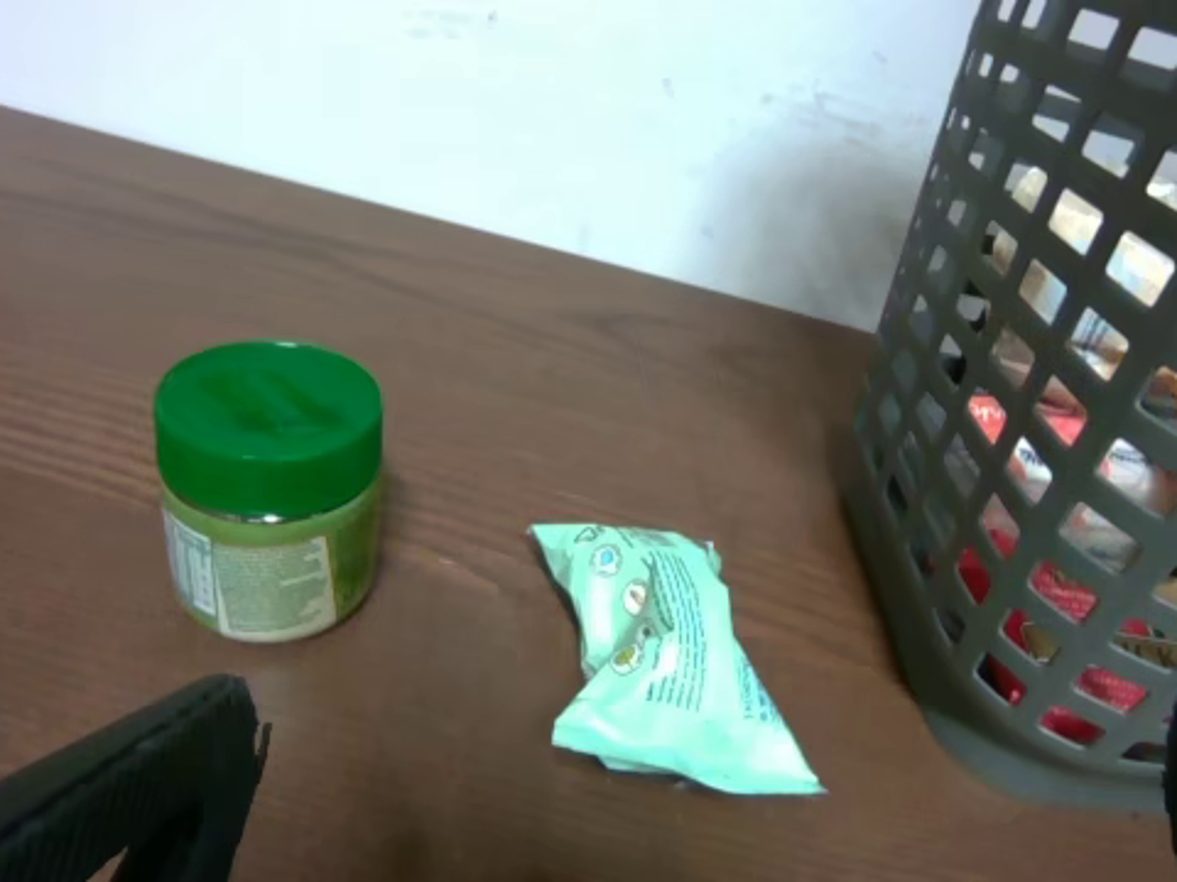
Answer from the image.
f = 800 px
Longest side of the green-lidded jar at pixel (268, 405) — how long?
Around 3.9 inches long.
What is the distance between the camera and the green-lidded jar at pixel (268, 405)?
Approximately 9.6 inches.
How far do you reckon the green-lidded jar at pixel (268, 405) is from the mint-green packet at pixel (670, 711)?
Roughly 6.1 inches in a straight line.
